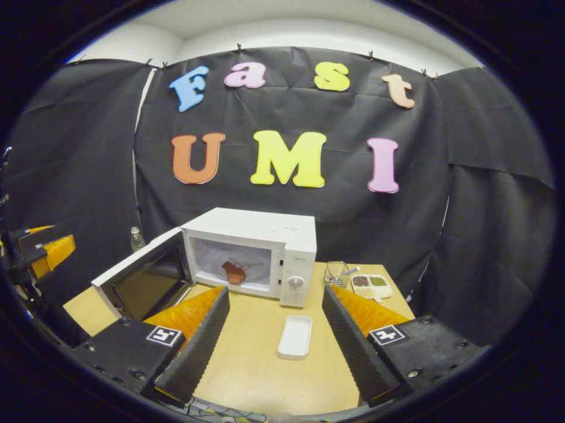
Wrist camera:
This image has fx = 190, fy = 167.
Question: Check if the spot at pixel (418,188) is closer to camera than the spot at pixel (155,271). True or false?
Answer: false

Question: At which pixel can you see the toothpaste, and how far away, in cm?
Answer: can't see any toothpaste

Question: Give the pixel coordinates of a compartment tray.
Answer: (371,286)

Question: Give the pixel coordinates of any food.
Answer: (234,272)

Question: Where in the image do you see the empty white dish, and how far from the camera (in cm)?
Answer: (295,336), 39 centimetres

